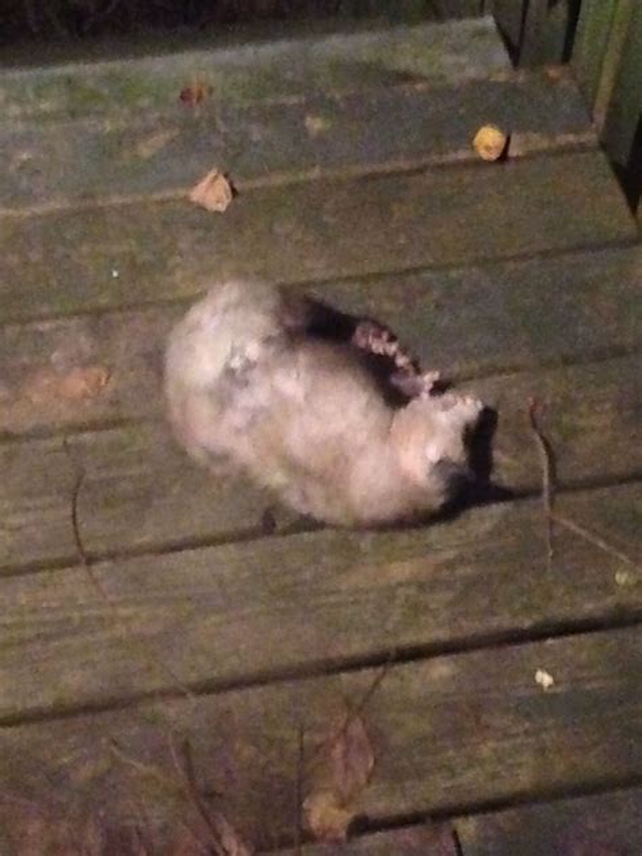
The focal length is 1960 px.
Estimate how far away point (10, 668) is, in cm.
160.1
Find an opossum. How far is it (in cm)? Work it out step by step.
Position in the image: (312, 411)
Endpoints: (171, 335), (458, 486)
Span in pixels = √((458 - 171)² + (486 - 335)²) = 324 px
Physical span ≈ 27.2 cm
Depth = focal length · physical span / span in pixels = 1960 · 27.2 / 324 = 164.5 cm
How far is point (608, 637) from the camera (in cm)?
163.2
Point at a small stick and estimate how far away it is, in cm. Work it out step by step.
Position in the image: (545, 474)
Endpoints: (535, 398), (550, 569)
Span in pixels = √((550 - 535)² + (569 - 398)²) = 172 px
Physical span ≈ 14.9 cm
Depth = focal length · physical span / span in pixels = 1960 · 14.9 / 172 = 169.8 cm
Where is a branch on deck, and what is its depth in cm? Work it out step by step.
Position in the image: (100, 587)
Endpoints: (62, 440), (193, 700)
Span in pixels = √((193 - 62)² + (700 - 440)²) = 291 px
Physical span ≈ 24.1 cm
Depth = focal length · physical span / span in pixels = 1960 · 24.1 / 291 = 162.3 cm
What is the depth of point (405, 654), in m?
1.618
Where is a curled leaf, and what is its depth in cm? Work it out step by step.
Position in the image: (339, 780)
Endpoints: (321, 840), (359, 717)
Span in pixels = √((359 - 321)² + (840 - 717)²) = 129 px
Physical span ≈ 10.3 cm
Depth = focal length · physical span / span in pixels = 1960 · 10.3 / 129 = 156.5 cm
